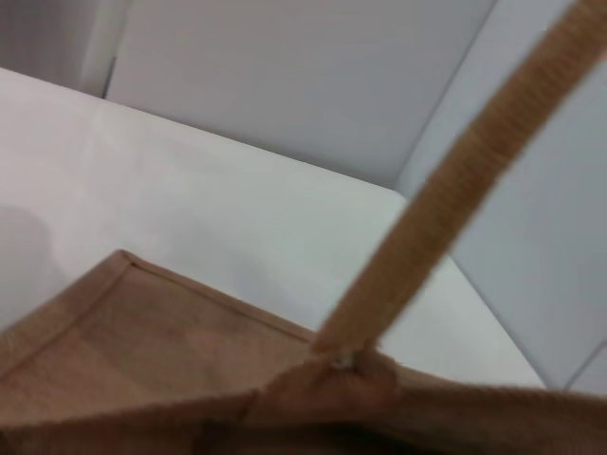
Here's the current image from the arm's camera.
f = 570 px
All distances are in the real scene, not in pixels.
For the log: distance between the spot at (206, 259) and the spot at (198, 30)? around 30.8 centimeters
distance camera the spot at (198, 30) around 61.8 centimeters
what's the real distance the spot at (450, 100) to the spot at (210, 215) around 37.3 centimeters
19 centimeters — is the spot at (206, 259) closer than that to the camera? no
